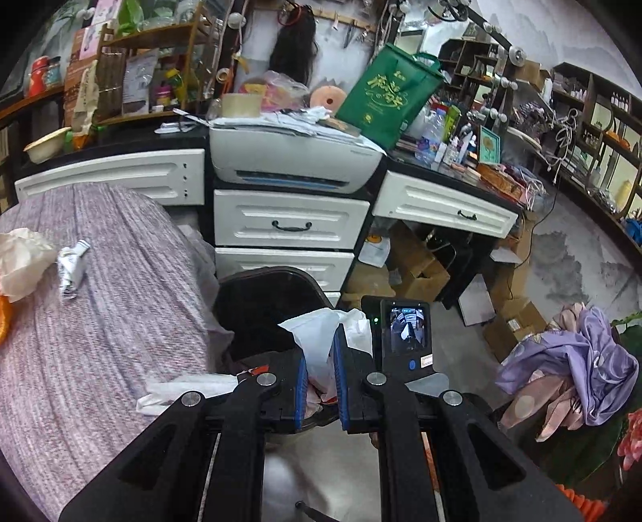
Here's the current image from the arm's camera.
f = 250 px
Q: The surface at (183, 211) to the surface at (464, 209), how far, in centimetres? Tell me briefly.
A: ~92.5 centimetres
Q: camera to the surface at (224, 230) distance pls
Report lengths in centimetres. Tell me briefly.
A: Depth: 64.4 centimetres.
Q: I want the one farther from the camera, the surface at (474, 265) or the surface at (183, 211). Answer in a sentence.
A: The more distant is the surface at (474, 265).
